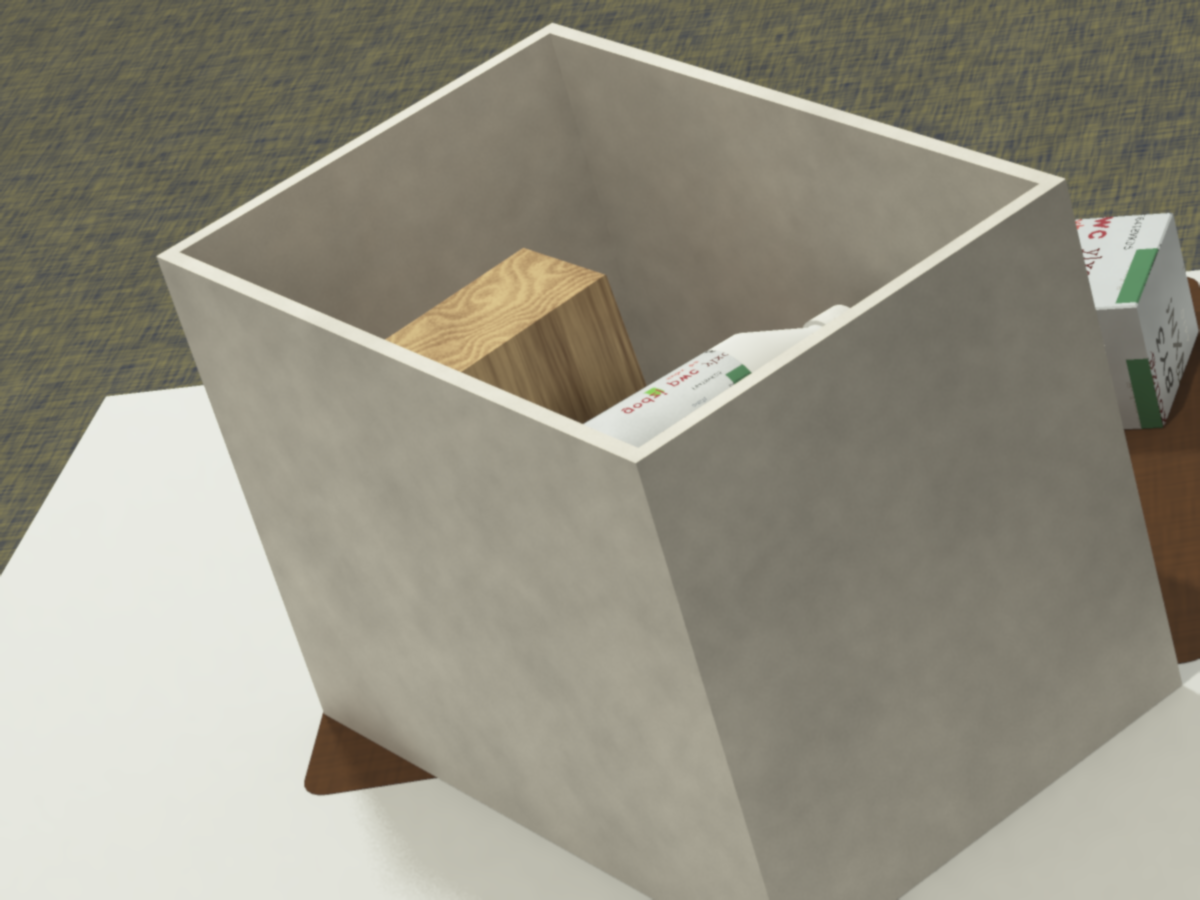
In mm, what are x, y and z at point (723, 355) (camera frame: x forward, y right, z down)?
(1466, 45, -35)

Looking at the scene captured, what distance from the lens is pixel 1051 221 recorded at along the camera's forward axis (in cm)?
139.1

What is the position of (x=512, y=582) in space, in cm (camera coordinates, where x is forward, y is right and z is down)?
(142.6, -3.1, 4.7)

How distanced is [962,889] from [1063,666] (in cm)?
9.2

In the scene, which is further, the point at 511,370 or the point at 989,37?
the point at 989,37

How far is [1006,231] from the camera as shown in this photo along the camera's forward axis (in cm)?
137.9

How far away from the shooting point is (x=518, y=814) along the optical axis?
5.023 feet

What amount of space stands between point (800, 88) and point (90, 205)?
0.66 meters

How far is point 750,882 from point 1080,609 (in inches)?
6.43

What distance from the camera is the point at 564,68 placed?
161.3cm

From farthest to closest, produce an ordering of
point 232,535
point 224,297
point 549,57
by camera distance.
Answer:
point 232,535
point 549,57
point 224,297

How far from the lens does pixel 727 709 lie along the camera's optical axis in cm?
135.7

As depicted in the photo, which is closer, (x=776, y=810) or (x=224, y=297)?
(x=776, y=810)

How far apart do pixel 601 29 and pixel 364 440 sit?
218.8cm

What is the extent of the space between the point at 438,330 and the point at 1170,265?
1.172 ft

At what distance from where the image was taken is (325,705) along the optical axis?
1.63 metres

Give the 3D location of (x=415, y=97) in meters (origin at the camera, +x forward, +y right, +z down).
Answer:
(3.598, -0.166, -0.318)

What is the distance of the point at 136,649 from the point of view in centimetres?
172.0

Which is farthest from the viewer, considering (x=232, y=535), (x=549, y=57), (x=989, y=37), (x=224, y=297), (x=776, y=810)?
(x=989, y=37)

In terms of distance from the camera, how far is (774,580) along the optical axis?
4.445 ft

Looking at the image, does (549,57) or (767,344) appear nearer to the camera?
(767,344)

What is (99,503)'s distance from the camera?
1839 millimetres

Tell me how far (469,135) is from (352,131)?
1989mm
